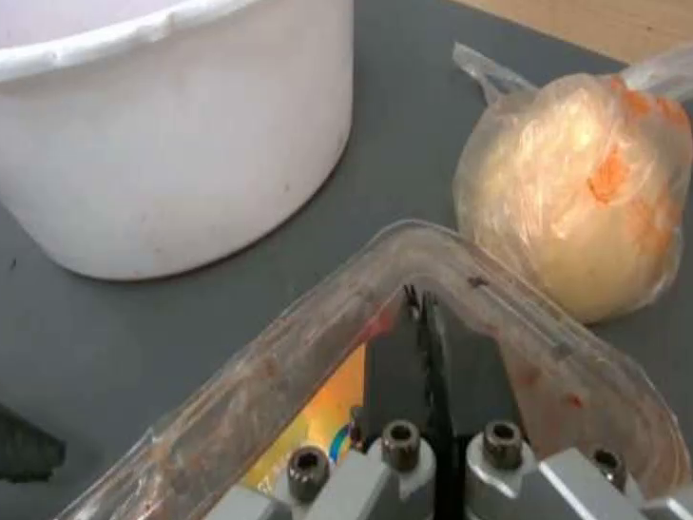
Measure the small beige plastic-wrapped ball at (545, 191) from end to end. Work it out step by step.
Actual span ≈ 8.4 cm
Edges: (455, 179), (681, 211)
Span in pixels = sqrt((681 - 455)^2 + (211 - 179)^2) = 228 px
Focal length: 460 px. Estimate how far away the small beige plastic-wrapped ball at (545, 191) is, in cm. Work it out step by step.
Distance = focal length * actual span / span in pixels = 460 * 8.4 / 228 = 16.9 cm
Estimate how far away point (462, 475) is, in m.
0.097
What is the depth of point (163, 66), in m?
0.163
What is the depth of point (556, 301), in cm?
17.4
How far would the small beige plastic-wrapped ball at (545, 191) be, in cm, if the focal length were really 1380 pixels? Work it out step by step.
Distance = focal length * actual span / span in pixels = 1380 * 8.4 / 228 = 50.8 cm
